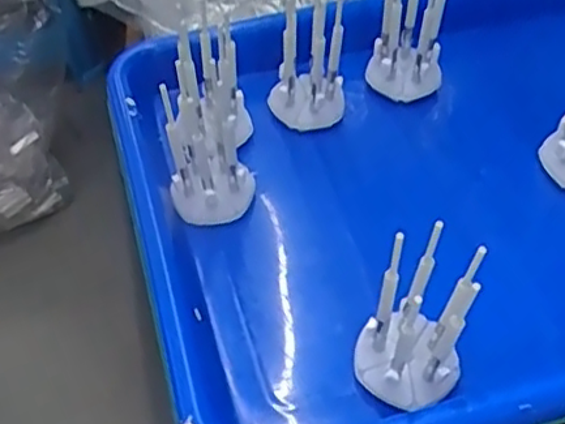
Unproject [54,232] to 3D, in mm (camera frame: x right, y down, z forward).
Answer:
(-424, 39, 1385)

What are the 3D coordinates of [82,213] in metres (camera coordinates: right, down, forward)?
(-0.373, 0.003, 1.398)

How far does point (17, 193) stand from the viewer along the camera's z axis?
1.293 m

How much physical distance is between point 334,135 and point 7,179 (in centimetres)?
102.0

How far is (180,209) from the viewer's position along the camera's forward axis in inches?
13.80

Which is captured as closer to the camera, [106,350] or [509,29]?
[509,29]

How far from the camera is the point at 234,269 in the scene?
34.4 cm

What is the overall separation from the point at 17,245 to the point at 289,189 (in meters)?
1.121

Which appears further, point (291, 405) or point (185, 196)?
point (185, 196)

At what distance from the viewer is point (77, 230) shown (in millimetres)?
1375

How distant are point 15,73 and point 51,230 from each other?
1.042ft

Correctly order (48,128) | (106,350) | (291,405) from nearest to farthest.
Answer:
(291,405), (106,350), (48,128)

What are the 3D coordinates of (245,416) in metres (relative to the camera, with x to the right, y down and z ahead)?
(-0.014, 0.079, 0.293)

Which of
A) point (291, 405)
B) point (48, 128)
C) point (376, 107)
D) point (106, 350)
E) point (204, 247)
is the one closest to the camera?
point (291, 405)

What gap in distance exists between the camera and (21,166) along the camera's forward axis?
51.67 inches

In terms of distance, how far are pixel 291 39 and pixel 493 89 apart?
12.4cm

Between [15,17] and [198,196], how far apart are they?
0.960 meters

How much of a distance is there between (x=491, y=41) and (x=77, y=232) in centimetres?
106.7

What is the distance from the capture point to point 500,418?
0.272 meters

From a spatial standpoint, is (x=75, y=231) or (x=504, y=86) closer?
(x=504, y=86)

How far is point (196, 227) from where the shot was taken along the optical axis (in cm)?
35.0

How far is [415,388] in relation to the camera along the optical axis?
291 millimetres

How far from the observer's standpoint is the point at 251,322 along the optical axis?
0.325 metres
